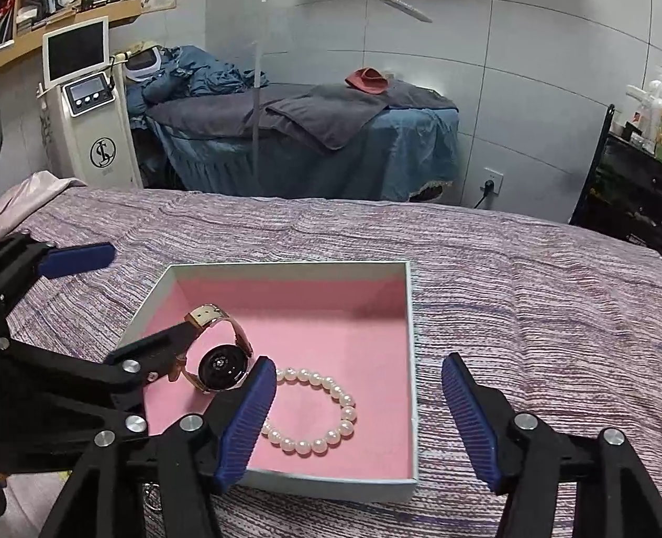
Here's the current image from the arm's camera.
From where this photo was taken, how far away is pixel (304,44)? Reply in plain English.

The distance from the camera to pixel (304,44) is 57.2 inches.

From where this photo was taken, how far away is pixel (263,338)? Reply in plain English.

The distance from the camera to pixel (263,338) is 9.5 inches.

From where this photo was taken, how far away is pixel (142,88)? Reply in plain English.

The distance from the camera to pixel (142,88) is 56.5 inches.

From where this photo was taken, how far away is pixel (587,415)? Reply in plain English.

The distance from the camera to pixel (587,415) is 5.7 inches.

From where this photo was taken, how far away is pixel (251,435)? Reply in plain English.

The distance from the camera to pixel (251,435) is 3.5 inches.

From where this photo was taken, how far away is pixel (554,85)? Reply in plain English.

The distance from the camera to pixel (554,85) is 30.5 inches.

